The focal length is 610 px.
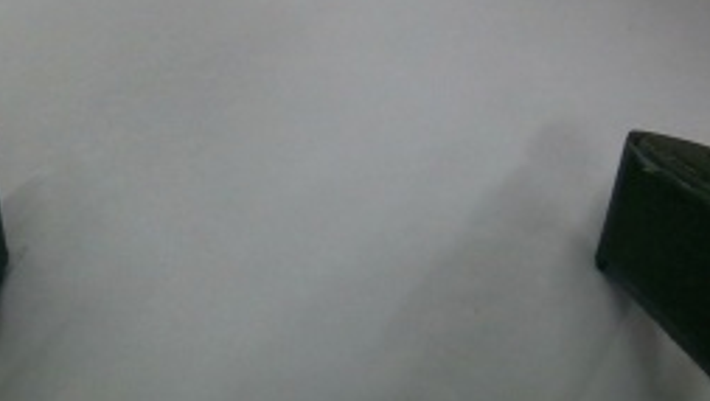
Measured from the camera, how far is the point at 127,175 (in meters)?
0.098

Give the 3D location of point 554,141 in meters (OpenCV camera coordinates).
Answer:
(0.031, -0.010, 0.102)

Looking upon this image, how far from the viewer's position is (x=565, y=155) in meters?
0.101

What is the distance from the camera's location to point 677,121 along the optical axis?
0.350ft

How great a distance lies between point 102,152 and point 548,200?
74mm

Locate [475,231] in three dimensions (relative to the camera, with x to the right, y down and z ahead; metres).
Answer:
(0.019, 0.005, 0.105)

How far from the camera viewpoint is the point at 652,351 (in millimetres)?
93

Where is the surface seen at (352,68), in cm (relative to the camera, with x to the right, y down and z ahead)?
(-0.1, -2.4, 11.2)

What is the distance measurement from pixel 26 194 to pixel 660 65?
107 millimetres

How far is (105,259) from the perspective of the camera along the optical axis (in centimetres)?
9.3

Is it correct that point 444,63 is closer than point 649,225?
No

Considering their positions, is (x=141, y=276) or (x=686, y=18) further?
(x=686, y=18)

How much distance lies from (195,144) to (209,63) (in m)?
0.016

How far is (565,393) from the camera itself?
9.8 cm

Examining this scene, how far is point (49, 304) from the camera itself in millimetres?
85

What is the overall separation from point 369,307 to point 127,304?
37 millimetres

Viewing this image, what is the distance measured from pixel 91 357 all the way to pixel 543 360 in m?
0.068

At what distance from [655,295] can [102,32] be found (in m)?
0.097

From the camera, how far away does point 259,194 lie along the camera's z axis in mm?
101

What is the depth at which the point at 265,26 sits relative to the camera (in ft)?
0.368

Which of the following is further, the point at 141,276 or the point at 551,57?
the point at 551,57
